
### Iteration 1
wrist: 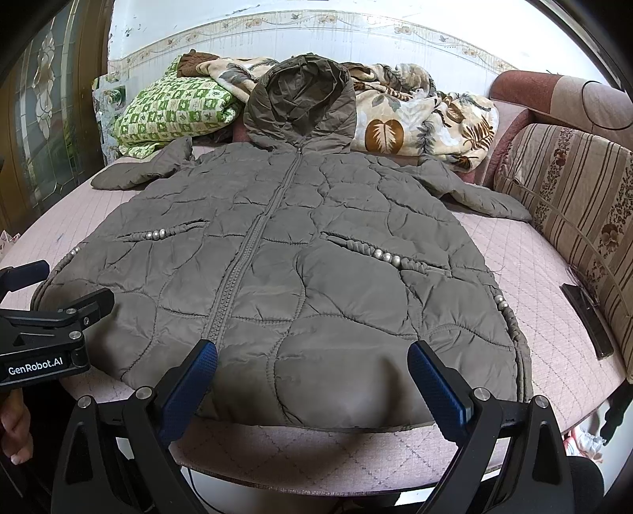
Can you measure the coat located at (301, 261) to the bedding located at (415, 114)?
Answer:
Looks like 63.6cm.

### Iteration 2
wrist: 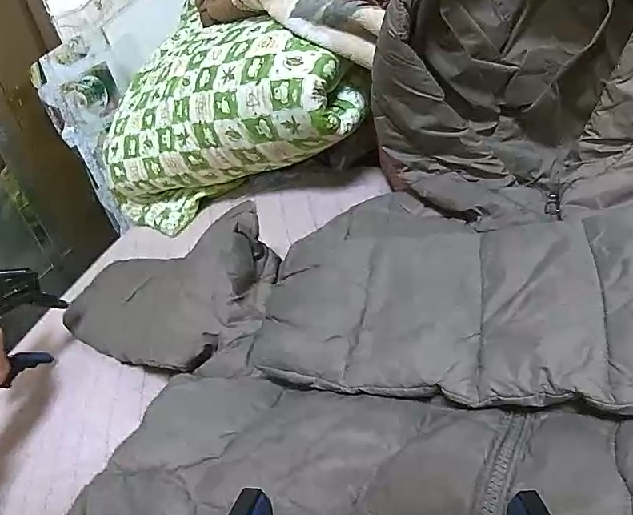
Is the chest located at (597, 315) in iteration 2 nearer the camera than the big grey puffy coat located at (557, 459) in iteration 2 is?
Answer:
No

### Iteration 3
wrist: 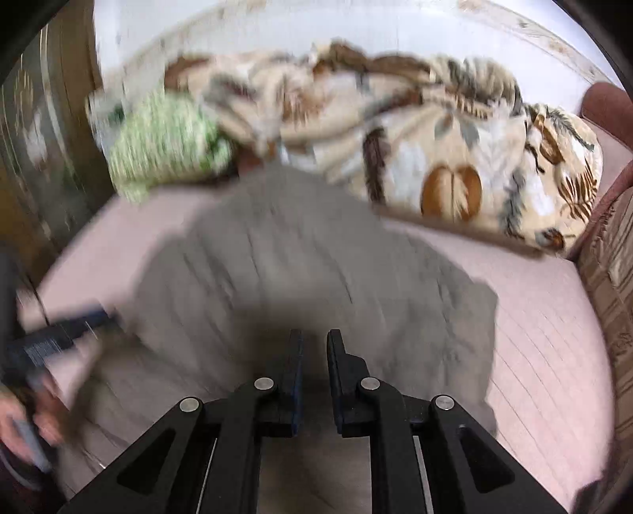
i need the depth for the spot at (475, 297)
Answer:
Roughly 22.9cm from the viewpoint.
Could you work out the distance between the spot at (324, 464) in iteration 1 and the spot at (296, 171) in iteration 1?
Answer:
It comes to 44.1cm.
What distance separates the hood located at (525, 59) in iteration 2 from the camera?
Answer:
Somewhere near 36.8cm.

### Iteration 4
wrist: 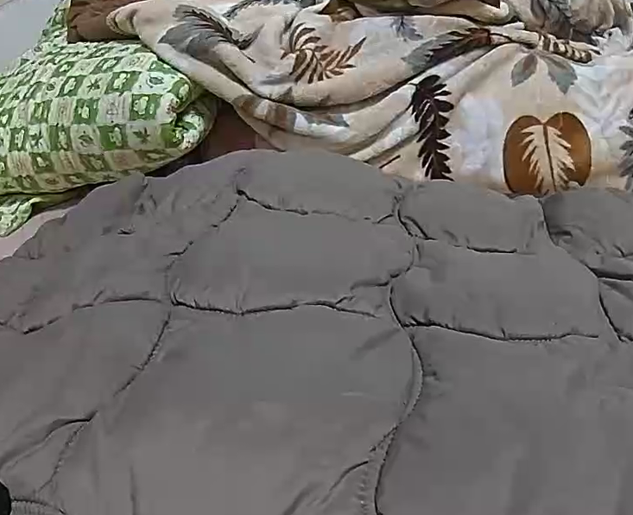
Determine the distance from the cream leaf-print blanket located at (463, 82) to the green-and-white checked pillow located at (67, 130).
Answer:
approx 52.5cm
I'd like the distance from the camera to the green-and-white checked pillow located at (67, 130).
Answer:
67.2cm or so.
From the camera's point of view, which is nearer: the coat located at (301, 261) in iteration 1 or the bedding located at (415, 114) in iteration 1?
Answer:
The coat is in front.
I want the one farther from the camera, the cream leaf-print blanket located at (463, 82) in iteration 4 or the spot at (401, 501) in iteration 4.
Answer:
The cream leaf-print blanket located at (463, 82) in iteration 4 is farther.
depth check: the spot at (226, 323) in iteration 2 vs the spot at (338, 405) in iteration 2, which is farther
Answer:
The farther one is the spot at (226, 323) in iteration 2.
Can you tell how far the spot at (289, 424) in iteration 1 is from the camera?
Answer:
The depth is 11.2cm.
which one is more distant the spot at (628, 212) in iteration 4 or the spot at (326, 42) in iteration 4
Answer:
The spot at (326, 42) in iteration 4 is deeper.
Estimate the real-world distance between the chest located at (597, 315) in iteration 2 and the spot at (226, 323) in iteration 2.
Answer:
Approximately 25.5cm.
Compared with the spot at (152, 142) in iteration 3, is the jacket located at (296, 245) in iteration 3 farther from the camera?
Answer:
No
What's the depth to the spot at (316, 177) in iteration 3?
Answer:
I'd estimate 28.2cm.
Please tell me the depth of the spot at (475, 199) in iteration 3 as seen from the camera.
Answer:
Around 32.5cm.
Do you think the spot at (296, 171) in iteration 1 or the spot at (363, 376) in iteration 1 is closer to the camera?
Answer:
the spot at (363, 376) in iteration 1
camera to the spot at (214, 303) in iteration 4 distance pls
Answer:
19.5cm.
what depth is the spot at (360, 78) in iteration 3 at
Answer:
36.5cm.
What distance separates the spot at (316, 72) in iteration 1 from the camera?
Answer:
Estimated at 43.2cm.
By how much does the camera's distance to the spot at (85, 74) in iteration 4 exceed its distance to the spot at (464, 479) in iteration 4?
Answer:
By about 56.0cm.
